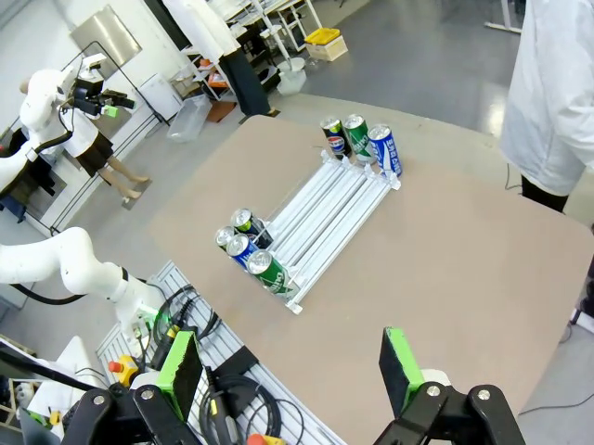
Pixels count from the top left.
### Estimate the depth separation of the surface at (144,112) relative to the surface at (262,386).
I'd say 329 cm.

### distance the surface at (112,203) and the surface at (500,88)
That's roughly 394 cm.

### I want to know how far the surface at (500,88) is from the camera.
Roughly 200 cm.

